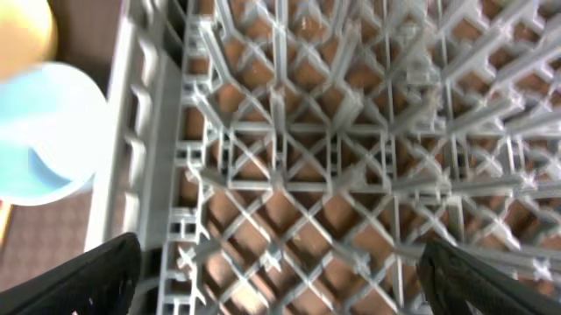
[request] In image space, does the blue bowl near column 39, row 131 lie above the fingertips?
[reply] Yes
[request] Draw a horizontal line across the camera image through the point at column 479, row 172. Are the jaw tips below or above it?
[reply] Below
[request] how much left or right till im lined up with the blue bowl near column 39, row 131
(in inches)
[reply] Left: 9.2 in
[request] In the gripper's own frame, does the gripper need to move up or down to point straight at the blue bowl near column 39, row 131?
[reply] Down
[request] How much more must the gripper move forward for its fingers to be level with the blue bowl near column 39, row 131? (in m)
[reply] ~0.186 m
